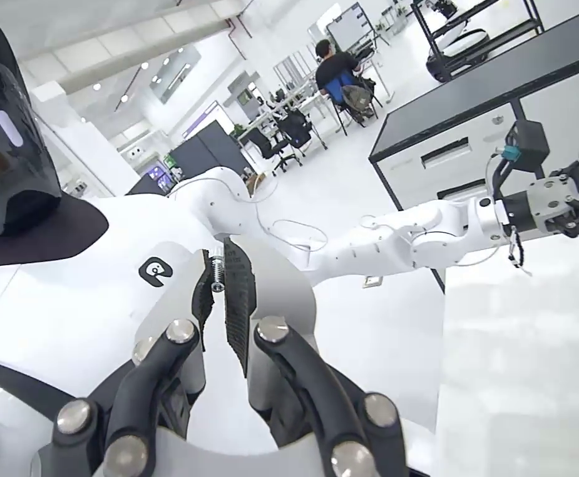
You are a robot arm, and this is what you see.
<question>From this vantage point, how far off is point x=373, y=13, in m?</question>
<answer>About 5.43 m.</answer>
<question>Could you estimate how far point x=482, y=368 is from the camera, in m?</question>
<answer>About 0.53 m.</answer>
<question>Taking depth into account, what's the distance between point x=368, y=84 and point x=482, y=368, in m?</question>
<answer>About 3.74 m.</answer>
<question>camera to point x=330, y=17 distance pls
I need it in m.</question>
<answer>About 5.70 m.</answer>
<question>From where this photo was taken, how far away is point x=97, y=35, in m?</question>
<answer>About 4.49 m.</answer>
